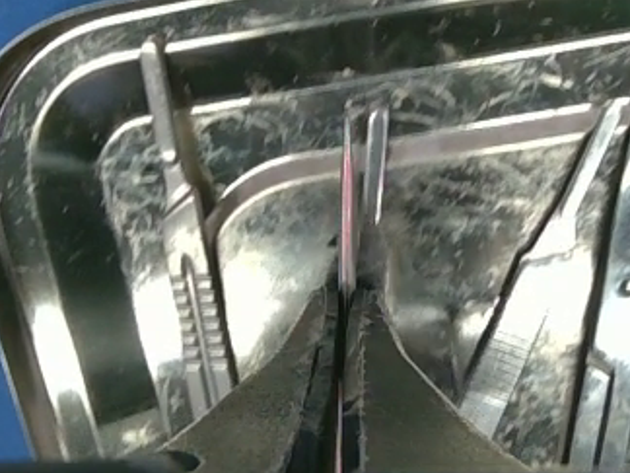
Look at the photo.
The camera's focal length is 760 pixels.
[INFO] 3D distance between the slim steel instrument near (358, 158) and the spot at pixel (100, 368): 6.9 centimeters
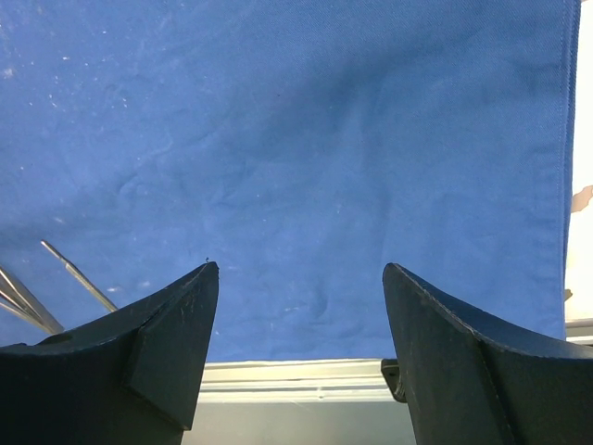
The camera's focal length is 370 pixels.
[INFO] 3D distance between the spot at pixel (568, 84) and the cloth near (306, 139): 13.6 centimeters
